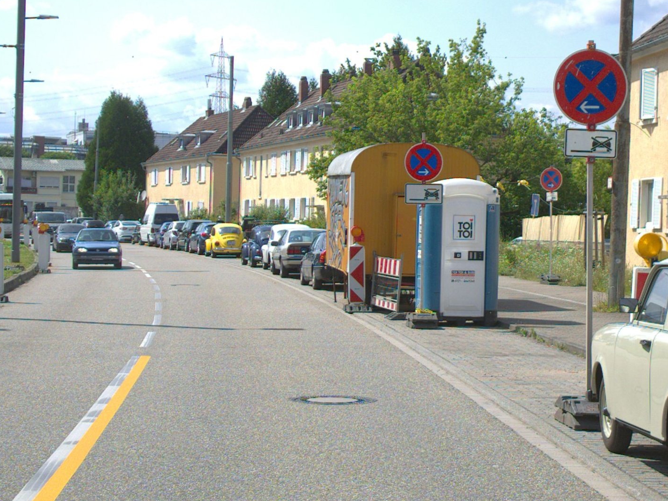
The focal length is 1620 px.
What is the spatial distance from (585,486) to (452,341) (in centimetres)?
1227

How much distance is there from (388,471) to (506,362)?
888 cm

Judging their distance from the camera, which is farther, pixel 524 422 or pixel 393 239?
pixel 393 239

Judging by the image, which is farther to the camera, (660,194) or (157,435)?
(660,194)

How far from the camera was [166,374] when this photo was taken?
1686 centimetres

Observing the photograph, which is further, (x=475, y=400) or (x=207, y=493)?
(x=475, y=400)

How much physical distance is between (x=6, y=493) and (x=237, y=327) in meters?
15.3

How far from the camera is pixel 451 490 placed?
9.60 metres

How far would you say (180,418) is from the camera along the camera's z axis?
13150mm

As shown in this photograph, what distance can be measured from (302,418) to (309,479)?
3217mm

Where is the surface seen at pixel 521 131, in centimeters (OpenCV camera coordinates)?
(851, -539, 7342)

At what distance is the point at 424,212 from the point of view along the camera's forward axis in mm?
29208

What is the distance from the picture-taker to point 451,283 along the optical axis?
2538 cm

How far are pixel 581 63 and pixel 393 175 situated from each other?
1693 centimetres

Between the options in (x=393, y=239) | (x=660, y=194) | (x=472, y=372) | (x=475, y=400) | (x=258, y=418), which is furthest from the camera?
(x=660, y=194)

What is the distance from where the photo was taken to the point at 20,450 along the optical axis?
36.7 ft

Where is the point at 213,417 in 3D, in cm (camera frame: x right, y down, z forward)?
(-98, 135, 1311)

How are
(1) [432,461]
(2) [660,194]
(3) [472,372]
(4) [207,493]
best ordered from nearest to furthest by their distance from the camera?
(4) [207,493], (1) [432,461], (3) [472,372], (2) [660,194]

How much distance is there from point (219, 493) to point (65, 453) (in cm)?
205

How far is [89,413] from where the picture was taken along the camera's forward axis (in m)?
13.3

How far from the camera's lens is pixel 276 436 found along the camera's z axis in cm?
1207

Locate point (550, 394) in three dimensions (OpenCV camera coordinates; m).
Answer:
(2.04, 1.35, 15.22)

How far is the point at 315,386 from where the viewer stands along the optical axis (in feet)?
52.0
